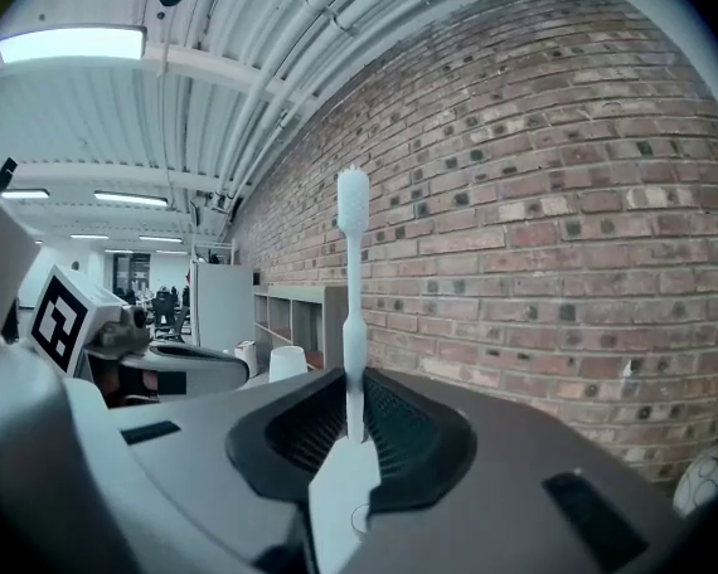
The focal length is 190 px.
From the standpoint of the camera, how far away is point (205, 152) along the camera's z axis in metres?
1.622

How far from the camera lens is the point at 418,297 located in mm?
558

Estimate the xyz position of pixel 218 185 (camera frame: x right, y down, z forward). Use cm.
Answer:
(-167.7, -120.5, 179.4)

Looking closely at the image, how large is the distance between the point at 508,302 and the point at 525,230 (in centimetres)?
17.2

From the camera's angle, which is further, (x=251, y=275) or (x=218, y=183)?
(x=218, y=183)

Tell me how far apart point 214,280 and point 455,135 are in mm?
1793

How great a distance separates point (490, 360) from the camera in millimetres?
411

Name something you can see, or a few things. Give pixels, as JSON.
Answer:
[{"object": "white toothbrush", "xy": [353, 290]}]

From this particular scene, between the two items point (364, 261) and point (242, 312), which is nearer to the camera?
point (364, 261)

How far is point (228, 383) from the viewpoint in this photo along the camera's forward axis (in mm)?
135

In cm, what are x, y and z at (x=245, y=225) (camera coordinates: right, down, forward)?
(-154.5, -82.3, 228.0)

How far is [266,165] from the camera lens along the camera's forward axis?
1.676m

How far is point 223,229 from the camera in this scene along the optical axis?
3411mm

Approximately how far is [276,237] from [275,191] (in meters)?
0.452

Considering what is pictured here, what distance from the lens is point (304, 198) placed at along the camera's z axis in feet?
3.494

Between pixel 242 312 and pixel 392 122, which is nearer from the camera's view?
pixel 392 122

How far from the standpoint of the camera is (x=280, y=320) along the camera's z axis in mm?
1089

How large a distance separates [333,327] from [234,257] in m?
2.642
